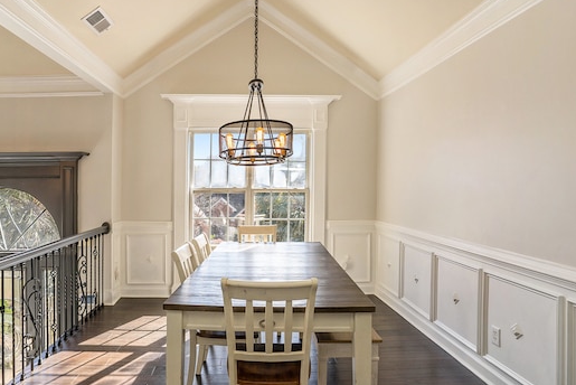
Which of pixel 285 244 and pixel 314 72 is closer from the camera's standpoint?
pixel 285 244

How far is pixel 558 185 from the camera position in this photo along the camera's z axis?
1998 millimetres

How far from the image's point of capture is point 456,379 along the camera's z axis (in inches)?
101

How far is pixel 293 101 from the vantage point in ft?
14.0

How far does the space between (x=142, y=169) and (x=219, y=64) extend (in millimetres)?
1614

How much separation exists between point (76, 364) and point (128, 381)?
0.53m

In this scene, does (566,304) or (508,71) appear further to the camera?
(508,71)

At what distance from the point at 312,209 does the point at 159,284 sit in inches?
83.8

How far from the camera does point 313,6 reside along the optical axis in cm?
360

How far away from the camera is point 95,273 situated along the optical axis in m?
3.79

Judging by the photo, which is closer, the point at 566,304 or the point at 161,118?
the point at 566,304

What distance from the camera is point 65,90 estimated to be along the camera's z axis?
12.5ft

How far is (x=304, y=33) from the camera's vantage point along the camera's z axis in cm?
419

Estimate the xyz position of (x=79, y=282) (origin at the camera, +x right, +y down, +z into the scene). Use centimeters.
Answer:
(-228, 98, 364)

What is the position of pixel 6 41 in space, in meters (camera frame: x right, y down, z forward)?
(-2.88, -1.54, 3.31)

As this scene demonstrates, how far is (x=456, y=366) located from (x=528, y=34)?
2.38 metres

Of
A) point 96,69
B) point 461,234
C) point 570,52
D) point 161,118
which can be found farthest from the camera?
point 161,118

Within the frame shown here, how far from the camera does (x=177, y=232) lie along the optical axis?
421 centimetres

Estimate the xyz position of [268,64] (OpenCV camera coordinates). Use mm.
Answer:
(-245, -1593, 4246)

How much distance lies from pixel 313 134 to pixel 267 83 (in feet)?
2.81

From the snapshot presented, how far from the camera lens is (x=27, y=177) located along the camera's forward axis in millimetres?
3796

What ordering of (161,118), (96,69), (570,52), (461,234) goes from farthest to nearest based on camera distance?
(161,118)
(96,69)
(461,234)
(570,52)

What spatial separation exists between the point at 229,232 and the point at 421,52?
2.92 metres
